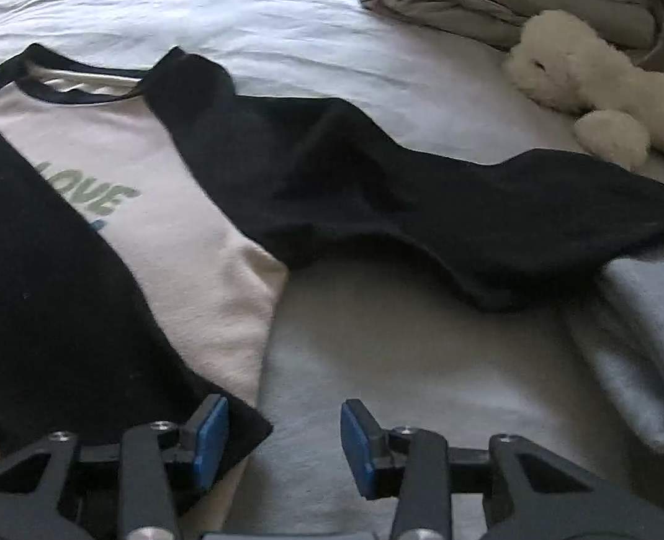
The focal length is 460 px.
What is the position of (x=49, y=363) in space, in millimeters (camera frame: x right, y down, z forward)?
(-106, 35, 148)

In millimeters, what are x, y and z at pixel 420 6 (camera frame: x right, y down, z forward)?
(122, -343, 525)

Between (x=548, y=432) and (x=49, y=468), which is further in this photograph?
(x=548, y=432)

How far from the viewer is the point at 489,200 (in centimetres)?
26.7

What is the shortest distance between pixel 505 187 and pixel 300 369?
0.563 feet

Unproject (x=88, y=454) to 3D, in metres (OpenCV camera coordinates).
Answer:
(-0.050, 0.038, 0.080)

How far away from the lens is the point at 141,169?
249 mm

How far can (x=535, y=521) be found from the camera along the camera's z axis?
0.186 ft

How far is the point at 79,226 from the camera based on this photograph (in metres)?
0.197

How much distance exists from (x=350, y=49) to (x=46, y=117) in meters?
0.289

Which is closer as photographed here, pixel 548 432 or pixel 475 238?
pixel 548 432

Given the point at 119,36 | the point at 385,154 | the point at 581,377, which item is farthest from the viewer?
the point at 119,36

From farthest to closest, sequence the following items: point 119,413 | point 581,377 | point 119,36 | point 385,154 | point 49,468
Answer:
point 119,36 > point 385,154 > point 581,377 > point 119,413 > point 49,468

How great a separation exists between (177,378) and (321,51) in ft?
1.156

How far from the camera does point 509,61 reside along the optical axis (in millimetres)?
452

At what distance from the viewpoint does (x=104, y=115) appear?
279 millimetres

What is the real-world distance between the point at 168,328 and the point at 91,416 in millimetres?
52

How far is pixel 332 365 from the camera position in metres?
0.192

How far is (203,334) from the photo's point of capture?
183 mm

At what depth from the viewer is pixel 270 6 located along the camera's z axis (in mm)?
483

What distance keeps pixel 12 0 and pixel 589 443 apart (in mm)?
794

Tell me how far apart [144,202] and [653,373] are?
253mm

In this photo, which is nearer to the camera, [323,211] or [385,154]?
[323,211]
